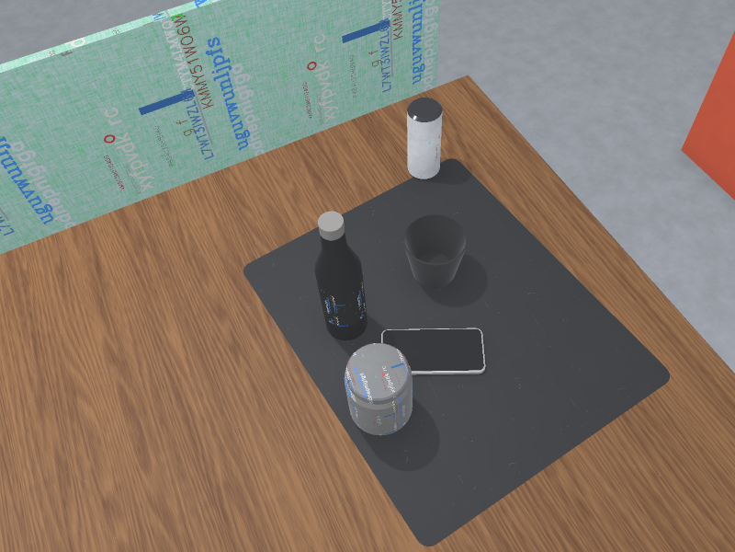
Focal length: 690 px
What's the additional depth of the can at (424,137) compared with the jar at (378,388)? Give it in cm.
Answer:
Roughly 24.0 cm
Judging by depth only, is the spot at pixel (304,247) nearer to the viewer than the spot at pixel (683,125)?
Answer:
Yes
What's the z-distance of the phone at (439,350) from the camera? Give it in cm.
Answer:
Roughly 94.6 cm
distance camera the bottle at (340,281)
Give it in cm.
Answer:
Roughly 85.2 cm
Given 200 cm, is the spot at pixel (356,322) nearer the camera than that?
Answer:
Yes
Could you work out the distance between the phone at (439,350) and the bottle at (340,281)? Give it in cm.
Answer:
Roughly 18.8 cm
What's the distance to the spot at pixel (475,360) from the camera position? Give it in cm.
Answer:
Roughly 93.4 cm
distance from camera to the spot at pixel (77,135)? Give it in cm.
Answer:
Roughly 114.8 cm
